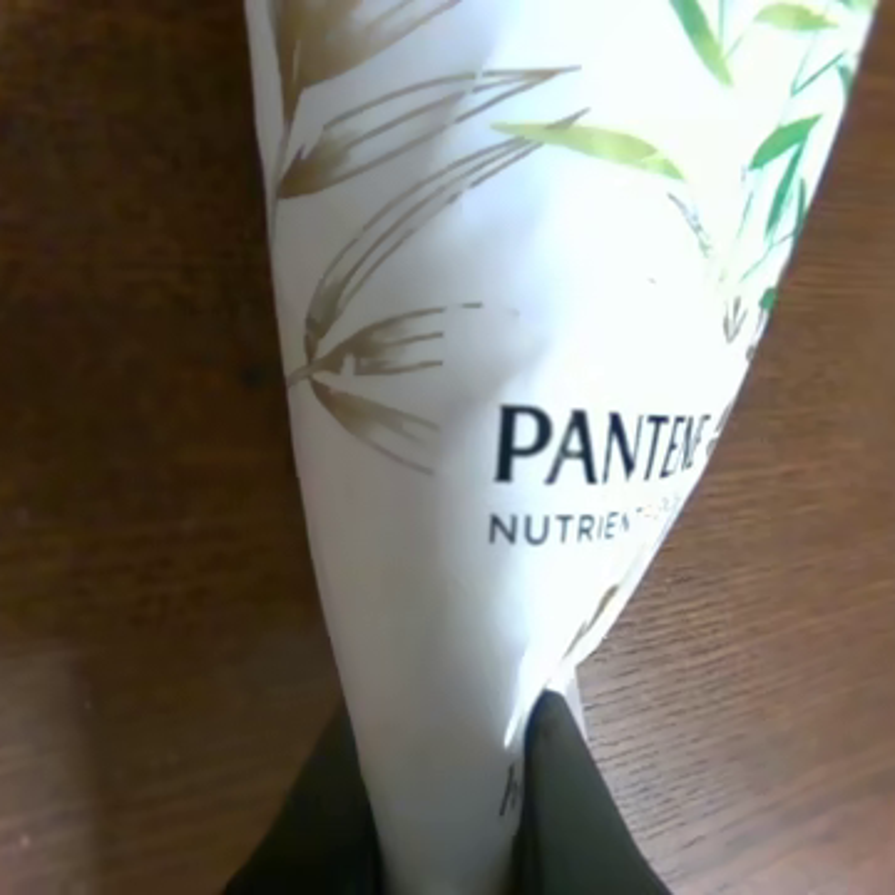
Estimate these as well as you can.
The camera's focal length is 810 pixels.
Operator: The white Pantene tube near x=505, y=374 is the target. How far do I shift sideways and vertically to align in metres? Roughly is fine. Use a full sentence.
Robot: The gripper is lined up with the white Pantene tube near x=505, y=374 once it moves 0.01 meters right and 0.05 meters up.
Operator: i need the depth for the white Pantene tube near x=505, y=374
Use metres. Roughly is fine. Use a full sentence.
Robot: The white Pantene tube near x=505, y=374 has a depth from the camera of 0.07 meters.
